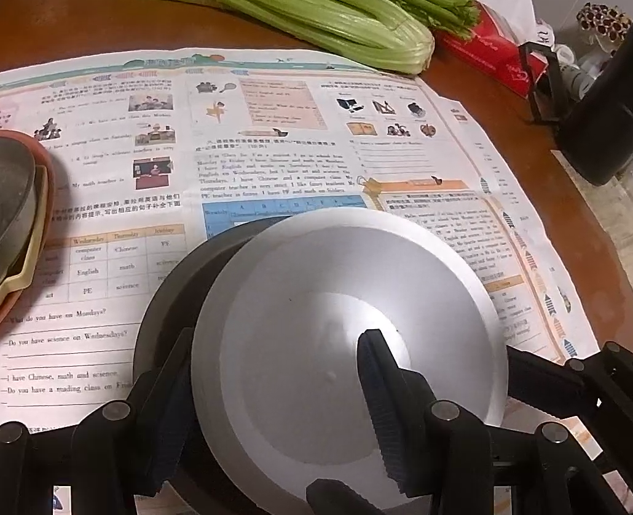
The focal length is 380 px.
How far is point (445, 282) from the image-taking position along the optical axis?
0.135 metres

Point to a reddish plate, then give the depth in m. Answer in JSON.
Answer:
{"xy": [42, 151], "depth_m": 0.173}

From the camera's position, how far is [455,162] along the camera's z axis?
0.311 metres

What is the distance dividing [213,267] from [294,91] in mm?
212

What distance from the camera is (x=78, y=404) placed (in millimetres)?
140

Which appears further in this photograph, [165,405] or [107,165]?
[107,165]

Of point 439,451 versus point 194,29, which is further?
point 194,29

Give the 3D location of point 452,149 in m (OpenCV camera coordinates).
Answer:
(0.125, -0.097, 0.321)

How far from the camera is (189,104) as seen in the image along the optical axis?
0.846ft

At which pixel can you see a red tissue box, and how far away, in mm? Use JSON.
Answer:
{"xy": [485, 47], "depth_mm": 427}

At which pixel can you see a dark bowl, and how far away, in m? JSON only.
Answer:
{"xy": [171, 311], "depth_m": 0.136}

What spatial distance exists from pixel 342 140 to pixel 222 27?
0.200 meters

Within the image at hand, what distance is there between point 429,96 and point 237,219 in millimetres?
265

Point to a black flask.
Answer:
[626, 96]

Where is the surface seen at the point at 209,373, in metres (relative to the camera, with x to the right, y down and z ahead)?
(-0.029, 0.032, 0.098)

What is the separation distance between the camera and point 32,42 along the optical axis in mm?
262

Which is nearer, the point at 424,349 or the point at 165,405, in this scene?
the point at 165,405

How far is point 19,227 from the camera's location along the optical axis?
0.124 m

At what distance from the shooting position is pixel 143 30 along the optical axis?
0.308 m

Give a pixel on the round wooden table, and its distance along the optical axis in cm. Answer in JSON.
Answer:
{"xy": [18, 22], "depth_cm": 27.7}

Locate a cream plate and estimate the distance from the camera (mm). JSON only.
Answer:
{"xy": [24, 274], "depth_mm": 127}

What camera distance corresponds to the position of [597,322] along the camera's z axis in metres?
0.269

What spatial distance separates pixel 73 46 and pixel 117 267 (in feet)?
0.865
